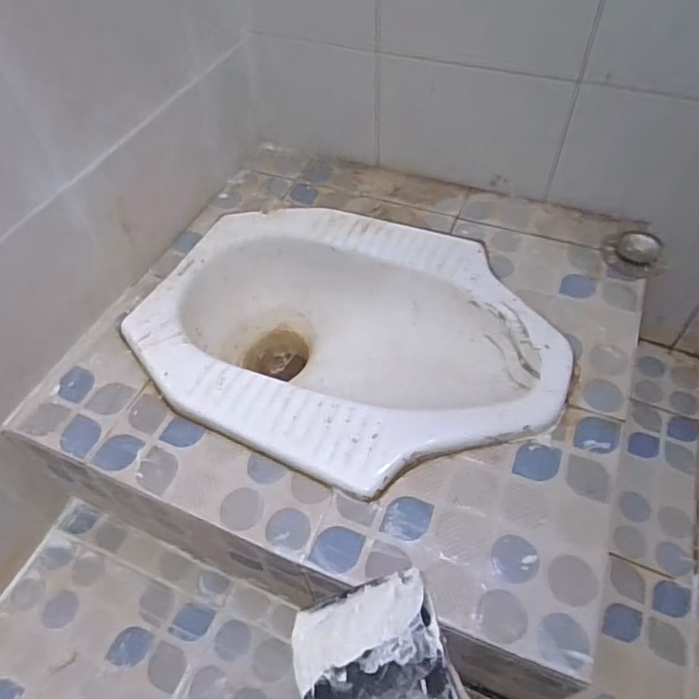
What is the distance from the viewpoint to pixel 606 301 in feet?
2.18

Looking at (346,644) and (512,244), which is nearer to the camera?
(346,644)

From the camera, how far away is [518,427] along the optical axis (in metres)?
0.56

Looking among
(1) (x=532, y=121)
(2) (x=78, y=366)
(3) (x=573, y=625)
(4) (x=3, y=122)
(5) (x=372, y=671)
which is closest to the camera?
(5) (x=372, y=671)

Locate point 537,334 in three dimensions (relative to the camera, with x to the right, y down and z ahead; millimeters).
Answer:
(209, -16, 623)

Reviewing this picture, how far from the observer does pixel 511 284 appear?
27.40 inches

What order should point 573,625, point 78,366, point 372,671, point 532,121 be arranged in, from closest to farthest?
point 372,671
point 573,625
point 78,366
point 532,121

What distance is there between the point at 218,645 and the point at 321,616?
1.361ft

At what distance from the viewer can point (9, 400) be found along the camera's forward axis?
1.953 ft

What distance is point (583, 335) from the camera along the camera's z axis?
632mm

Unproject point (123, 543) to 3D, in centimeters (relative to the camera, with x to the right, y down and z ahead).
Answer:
(-28.6, 24.5, 70.8)

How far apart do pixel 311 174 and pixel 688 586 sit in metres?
0.74

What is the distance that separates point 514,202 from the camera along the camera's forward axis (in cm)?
78.9

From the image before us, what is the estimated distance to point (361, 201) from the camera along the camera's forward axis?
0.80m

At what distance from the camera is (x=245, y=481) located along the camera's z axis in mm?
547

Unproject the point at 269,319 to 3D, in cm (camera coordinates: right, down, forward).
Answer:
(-11.4, -4.2, 79.9)

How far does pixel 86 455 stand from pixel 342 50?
0.59 meters

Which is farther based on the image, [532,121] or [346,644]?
[532,121]

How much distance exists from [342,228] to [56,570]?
1.824 feet

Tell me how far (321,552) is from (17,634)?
399mm

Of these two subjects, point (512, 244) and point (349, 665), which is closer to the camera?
point (349, 665)

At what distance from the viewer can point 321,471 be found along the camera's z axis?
0.54 metres

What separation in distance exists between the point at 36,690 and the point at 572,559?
1.880 ft
